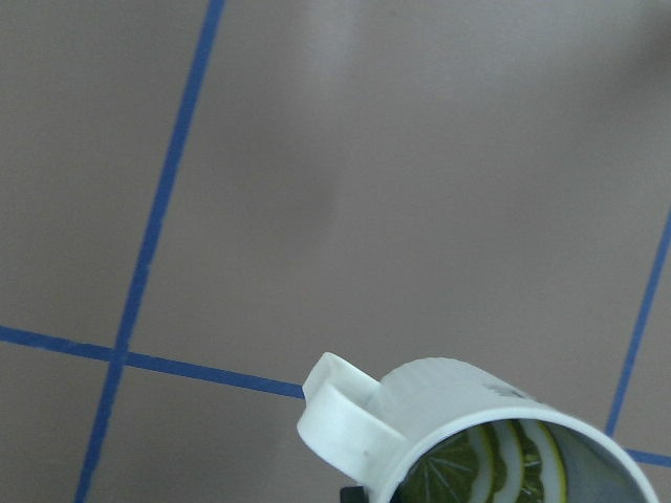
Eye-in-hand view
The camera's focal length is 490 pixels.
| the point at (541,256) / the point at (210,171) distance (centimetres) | 26.2 |
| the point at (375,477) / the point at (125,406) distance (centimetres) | 26.4 |
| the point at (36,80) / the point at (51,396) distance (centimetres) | 21.1 |
